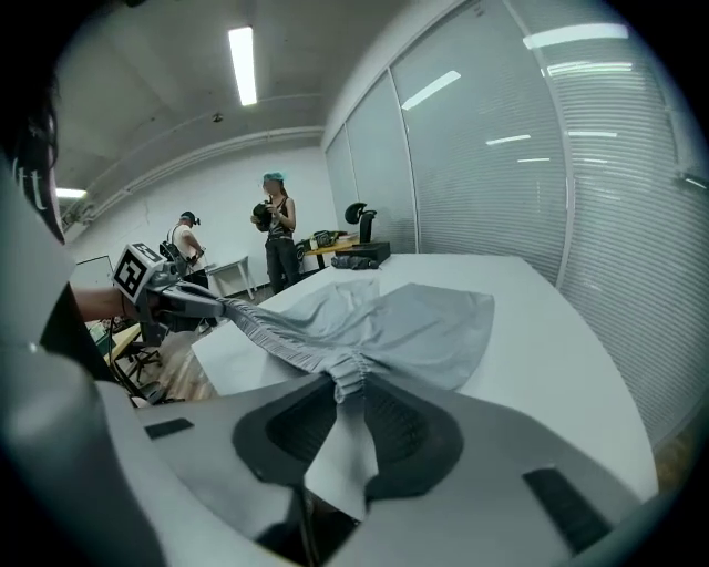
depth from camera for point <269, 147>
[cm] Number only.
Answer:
226.5
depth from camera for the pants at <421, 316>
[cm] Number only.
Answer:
32.4
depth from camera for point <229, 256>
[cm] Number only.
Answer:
257.6
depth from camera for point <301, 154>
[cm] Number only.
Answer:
251.1
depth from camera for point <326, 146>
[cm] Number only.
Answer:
238.1
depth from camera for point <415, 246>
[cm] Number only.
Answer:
146.5
